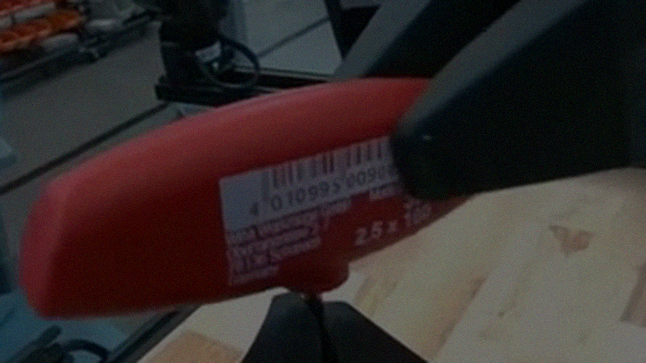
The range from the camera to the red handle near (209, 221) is eight centimetres.
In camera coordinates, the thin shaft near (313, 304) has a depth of ten centimetres.
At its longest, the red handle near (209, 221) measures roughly five centimetres.
